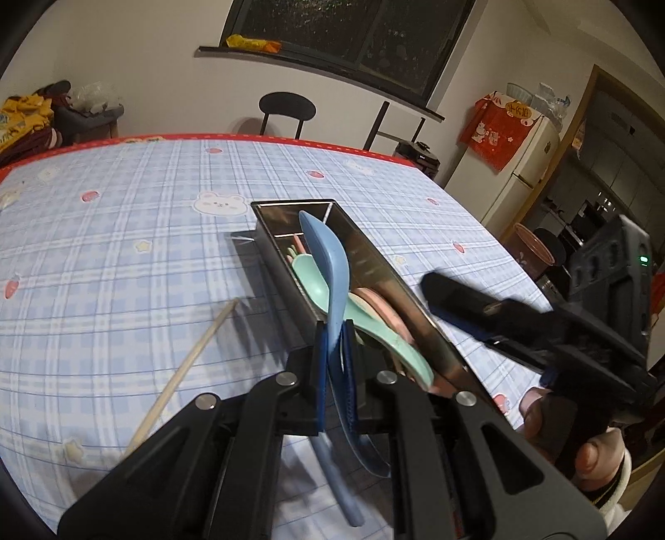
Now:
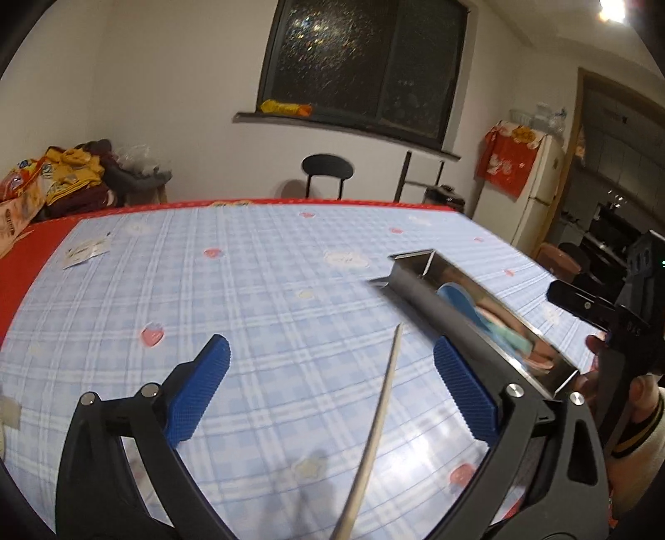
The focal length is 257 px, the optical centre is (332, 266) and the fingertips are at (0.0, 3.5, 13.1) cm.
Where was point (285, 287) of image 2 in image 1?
[128, 236]
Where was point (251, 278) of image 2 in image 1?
[105, 224]
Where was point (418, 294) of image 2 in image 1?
[273, 259]
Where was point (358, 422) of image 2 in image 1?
[126, 421]
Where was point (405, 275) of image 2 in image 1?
[262, 230]
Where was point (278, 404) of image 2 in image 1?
[63, 375]
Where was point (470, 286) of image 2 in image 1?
[365, 257]
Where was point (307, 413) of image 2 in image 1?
[84, 392]
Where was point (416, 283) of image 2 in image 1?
[269, 243]
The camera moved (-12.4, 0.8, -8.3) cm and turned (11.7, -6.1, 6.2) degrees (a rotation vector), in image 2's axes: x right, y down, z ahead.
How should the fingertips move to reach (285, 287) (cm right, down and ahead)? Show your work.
In image 1: (128, 236)
Lens distortion: too large to triangulate
Estimated depth ≈ 29.4 cm
Right of the camera = (x − centre x) × depth / focal length = (285 − 332) × 29.4 / 257 = -5.4 cm
Down from the camera = (y − centre y) × depth / focal length = (287 − 266) × 29.4 / 257 = 2.4 cm
From the fingertips = (right, down, depth) − fingertips = (-5.4, 2.4, 29.4) − (0.0, 3.5, 13.1) = (-5.4, -1.1, 16.3) cm
Between the fingers? no
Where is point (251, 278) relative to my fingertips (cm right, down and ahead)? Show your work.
In image 1: (105, 224)
Lens distortion: too large to triangulate
Estimated depth ≈ 29.6 cm
Right of the camera ≈ -9.6 cm
Down from the camera ≈ 1.4 cm
From the fingertips = (right, down, depth) − fingertips = (-9.6, 1.4, 29.6) − (0.0, 3.5, 13.1) = (-9.6, -2.1, 16.5) cm
Between the fingers? no
